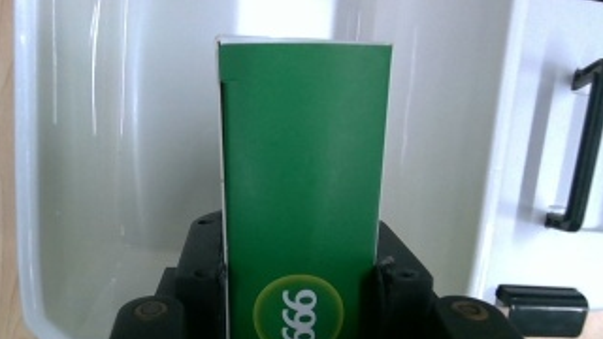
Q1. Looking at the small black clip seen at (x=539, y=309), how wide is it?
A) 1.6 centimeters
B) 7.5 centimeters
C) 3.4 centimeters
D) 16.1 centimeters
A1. C) 3.4 centimeters

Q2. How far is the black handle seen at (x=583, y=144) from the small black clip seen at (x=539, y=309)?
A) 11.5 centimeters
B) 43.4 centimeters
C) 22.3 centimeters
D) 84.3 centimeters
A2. A) 11.5 centimeters

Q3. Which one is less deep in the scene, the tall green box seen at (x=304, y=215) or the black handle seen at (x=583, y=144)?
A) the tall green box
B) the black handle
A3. A) the tall green box

